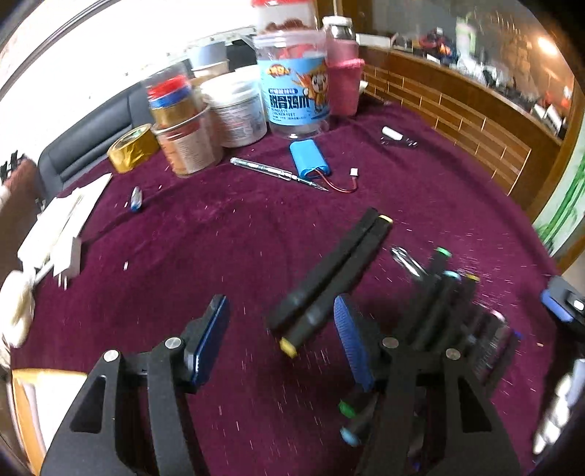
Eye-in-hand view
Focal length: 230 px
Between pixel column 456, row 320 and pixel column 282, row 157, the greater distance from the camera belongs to pixel column 282, row 157.
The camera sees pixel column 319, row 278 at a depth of 165 millimeters.
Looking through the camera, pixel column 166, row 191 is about 276 millimeters away.
